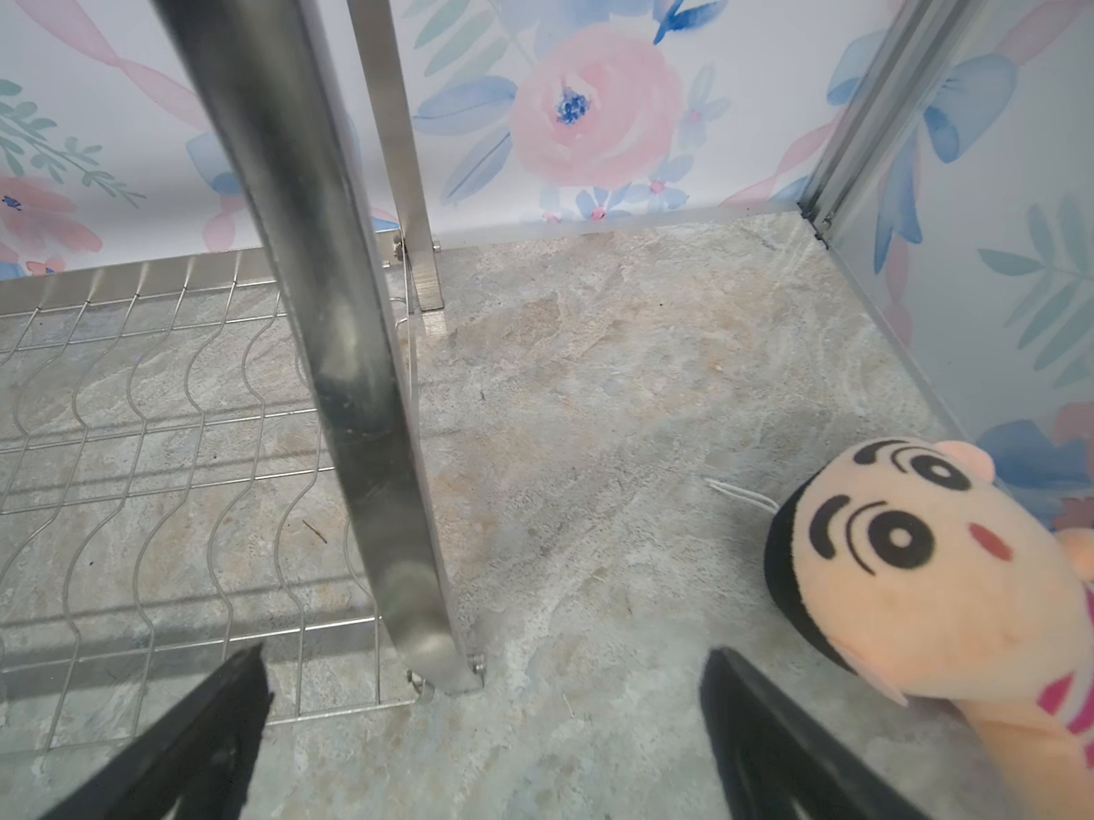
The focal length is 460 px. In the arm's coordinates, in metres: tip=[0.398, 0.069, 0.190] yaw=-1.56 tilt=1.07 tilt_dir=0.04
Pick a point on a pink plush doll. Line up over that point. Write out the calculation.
Pink plush doll: pixel (930, 568)
Going straight down, the gripper lands at: (499, 716)
Error right in the image ~ 0.172 m
Error up in the image ~ 0.040 m
Image right, in the arm's axes = (cos(yaw), sin(yaw)) = (cos(-1.56), sin(-1.56)) = (0.011, -1.000)
Image up, in the arm's axes = (-sin(yaw), cos(yaw)) = (1.000, 0.011)
Move = error right * image right + error up * image up = 0.172 * (0.011, -1.000) + 0.040 * (1.000, 0.011) = (0.042, -0.172) m
Goal = tip + move = (0.398, 0.069) + (0.042, -0.172) = (0.440, -0.103) m
Distance to move = sqrt(0.042**2 + (-0.172)**2) = 0.177 m
Lined up before moving (within 0.02 m)? 0.177 >= 0.02, so no
